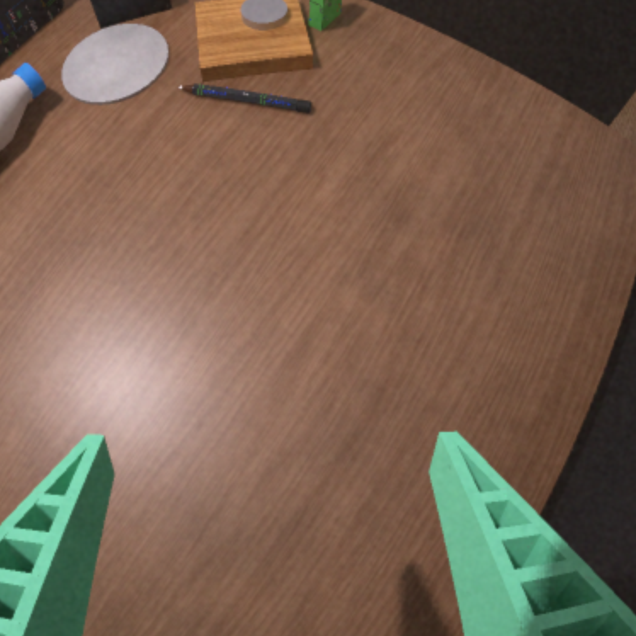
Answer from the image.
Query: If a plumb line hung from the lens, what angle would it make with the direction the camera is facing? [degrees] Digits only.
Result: 18
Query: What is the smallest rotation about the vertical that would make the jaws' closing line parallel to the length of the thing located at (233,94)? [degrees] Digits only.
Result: 14
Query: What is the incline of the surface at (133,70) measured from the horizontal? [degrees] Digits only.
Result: 0
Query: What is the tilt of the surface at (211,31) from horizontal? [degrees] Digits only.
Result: 0
